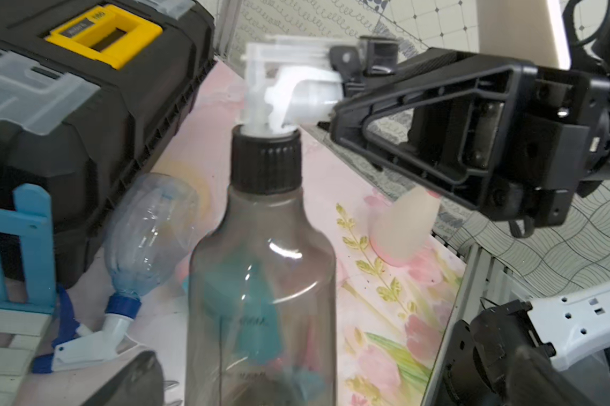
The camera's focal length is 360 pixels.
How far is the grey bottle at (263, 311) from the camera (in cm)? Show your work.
Actual size ~ 6.3 cm
Edges: (189, 310), (334, 312)
Apparent size = sqrt((334 - 189)**2 + (312 - 310)**2) = 145 px
Distance = focal length * actual size / apparent size = 360 * 6.3 / 145 = 15.6 cm
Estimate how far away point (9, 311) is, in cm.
32.9
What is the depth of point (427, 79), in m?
0.157
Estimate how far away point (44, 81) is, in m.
0.318
